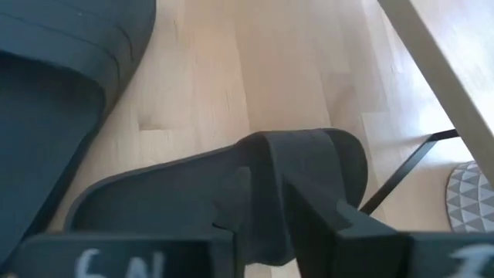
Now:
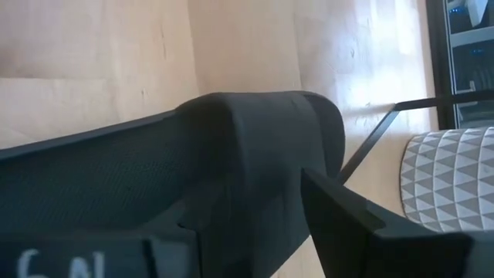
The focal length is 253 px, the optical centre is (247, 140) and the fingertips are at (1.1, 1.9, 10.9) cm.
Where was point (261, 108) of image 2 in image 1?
[290, 139]
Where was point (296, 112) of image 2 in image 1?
[315, 144]
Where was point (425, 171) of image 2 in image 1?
[470, 196]
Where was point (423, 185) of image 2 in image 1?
[470, 211]
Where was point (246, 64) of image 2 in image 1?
[284, 110]
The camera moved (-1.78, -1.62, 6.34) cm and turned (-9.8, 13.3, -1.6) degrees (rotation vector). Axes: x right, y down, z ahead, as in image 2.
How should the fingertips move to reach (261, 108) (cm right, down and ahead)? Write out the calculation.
Same point in image 1: (290, 139)
Lens distortion: small
Corrected for the turn = (290, 139) rotated by (9.8, -13.3, 1.6) degrees = (232, 96)
Shift in x = 232 − 261 = -29 px
Pixels from centre = 232 − 247 = -15 px
Depth = (focal length × move right − pixels from centre × move ahead) ÷ shift = (253 × (-1.78) − (-15) × 6.34) ÷ (-29) = (-450.34 − (-95.1)) ÷ (-29) = -355.24 ÷ (-29) = 12.2 cm
Right of the camera = (x − centre x) × depth ÷ focal length = (261 − 247) × 12.2 ÷ 253 = 0.7 cm
Down from the camera = (y − centre y) × depth ÷ focal length = (108 − 140) × 12.2 ÷ 253 = -1.5 cm
Offset = (right, down, depth) − fingertips = (0.7, -1.5, 12.2) − (1.1, 1.9, 10.9) = (-0.4, -3.4, 1.3) cm
Between the fingers? no
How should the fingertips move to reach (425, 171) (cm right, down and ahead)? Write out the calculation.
Same point in image 1: (470, 196)
Lens distortion: small
Corrected for the turn = (470, 196) rotated by (9.8, -13.3, 1.6) degrees = (378, 151)
Shift in x = 378 − 425 = -47 px
Pixels from centre = 378 − 247 = 131 px
Depth = (focal length × move right − pixels from centre × move ahead) ÷ shift = (253 × (-1.78) − 131 × 6.34) ÷ (-47) = (-450.34 − 830.54) ÷ (-47) = -1280.88 ÷ (-47) = 27.3 cm
Right of the camera ≈ 19.6 cm
Down from the camera ≈ 3.4 cm
Offset = (right, down, depth) − fingertips = (19.6, 3.4, 27.3) − (1.1, 1.9, 10.9) = (18.5, 1.5, 16.4) cm
Between the fingers? no
